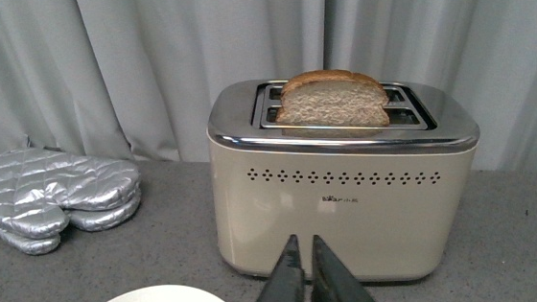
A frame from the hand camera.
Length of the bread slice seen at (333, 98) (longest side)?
0.094 m or so.
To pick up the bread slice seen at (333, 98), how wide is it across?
The bread slice seen at (333, 98): about 0.049 m.
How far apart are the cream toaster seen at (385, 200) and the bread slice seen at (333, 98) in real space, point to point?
I'd say 0.105 m.
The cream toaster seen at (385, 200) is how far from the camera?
I'd say 0.348 m.
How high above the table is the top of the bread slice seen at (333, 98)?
Its top is 0.221 m up.
